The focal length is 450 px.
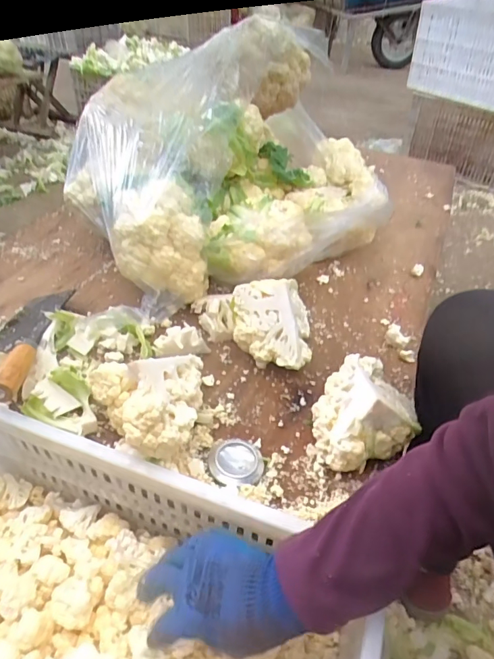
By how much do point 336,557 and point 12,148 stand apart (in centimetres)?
203.5

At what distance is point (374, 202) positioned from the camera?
0.767m

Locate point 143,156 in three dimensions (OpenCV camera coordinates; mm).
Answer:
(-155, -259, 676)

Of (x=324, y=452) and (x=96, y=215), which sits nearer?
(x=324, y=452)

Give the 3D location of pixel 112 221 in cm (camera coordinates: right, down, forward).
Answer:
(-20.3, -16.3, 68.0)

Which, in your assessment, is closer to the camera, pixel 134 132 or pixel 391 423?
pixel 391 423

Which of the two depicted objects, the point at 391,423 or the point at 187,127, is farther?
the point at 187,127

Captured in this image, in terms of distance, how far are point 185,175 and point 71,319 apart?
26.4cm

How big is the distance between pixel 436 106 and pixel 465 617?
58.54 inches

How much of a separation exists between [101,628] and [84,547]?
0.318 feet

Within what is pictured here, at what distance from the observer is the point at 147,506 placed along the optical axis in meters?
0.543

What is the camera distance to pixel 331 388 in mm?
566

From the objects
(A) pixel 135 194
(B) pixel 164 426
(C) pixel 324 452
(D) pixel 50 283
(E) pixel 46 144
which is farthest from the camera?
(E) pixel 46 144

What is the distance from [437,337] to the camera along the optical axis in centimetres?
53.1

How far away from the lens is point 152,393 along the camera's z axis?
0.477 m

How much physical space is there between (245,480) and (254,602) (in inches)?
5.41

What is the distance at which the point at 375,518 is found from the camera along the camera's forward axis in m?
0.353

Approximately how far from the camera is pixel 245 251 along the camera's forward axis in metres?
0.690

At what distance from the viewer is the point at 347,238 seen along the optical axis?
0.780m

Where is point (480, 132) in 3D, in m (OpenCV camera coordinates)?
(0.825, -0.696, 1.599)

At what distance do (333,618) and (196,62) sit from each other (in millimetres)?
766

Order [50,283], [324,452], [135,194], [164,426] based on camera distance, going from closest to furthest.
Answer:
[164,426], [324,452], [135,194], [50,283]

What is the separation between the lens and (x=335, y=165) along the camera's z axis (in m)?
0.825
